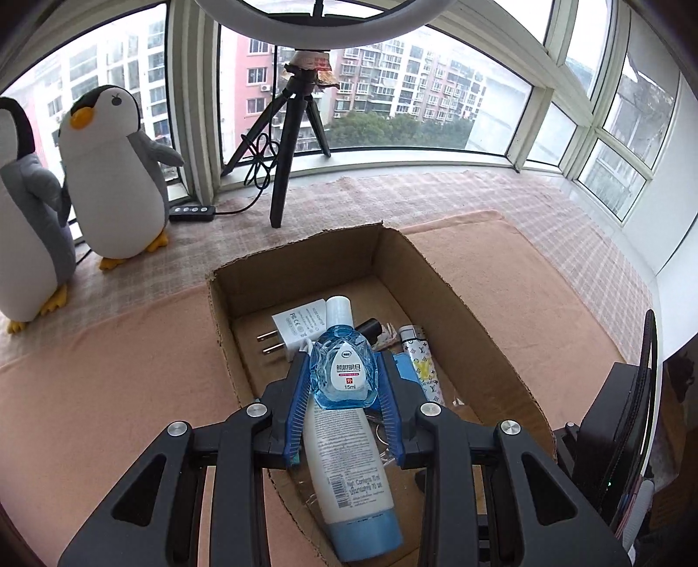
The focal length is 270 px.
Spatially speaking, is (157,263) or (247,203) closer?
(157,263)

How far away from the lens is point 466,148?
0.576 m

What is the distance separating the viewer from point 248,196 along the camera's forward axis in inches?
13.21

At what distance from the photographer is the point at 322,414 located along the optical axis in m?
0.156

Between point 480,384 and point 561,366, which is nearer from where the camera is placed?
point 480,384

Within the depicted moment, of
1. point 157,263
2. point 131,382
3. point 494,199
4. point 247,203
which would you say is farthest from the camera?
point 494,199

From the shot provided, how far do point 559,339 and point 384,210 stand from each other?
0.296 meters

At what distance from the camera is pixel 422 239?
325mm

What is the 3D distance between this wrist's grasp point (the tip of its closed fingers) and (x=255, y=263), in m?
0.102

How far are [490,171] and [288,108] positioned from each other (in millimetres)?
577

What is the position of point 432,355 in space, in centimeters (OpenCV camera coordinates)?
(7.7, 5.7, 22.0)

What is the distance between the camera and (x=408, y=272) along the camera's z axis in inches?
8.84

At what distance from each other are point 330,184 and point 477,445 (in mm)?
386

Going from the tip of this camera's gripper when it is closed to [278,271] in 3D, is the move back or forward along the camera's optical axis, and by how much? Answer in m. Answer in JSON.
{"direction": "forward", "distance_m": 0.076}

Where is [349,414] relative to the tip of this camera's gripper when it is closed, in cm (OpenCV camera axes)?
(0.4, 4.4, 2.7)

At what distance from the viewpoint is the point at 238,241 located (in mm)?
281

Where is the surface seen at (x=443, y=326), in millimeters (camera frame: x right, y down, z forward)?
(80, 29, 203)

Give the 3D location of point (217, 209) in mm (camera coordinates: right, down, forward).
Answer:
(-164, -104, 312)

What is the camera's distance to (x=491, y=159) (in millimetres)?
605

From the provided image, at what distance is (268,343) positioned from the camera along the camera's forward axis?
8.16 inches

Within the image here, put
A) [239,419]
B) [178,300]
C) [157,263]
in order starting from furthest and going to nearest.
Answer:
[157,263], [178,300], [239,419]

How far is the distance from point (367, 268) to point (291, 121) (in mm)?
180

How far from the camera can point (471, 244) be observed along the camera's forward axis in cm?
33.8

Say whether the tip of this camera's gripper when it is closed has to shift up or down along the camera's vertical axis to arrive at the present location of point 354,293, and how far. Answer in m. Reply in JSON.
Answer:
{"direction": "up", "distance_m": 0.031}

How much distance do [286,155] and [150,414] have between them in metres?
0.283

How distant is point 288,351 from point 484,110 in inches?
27.44
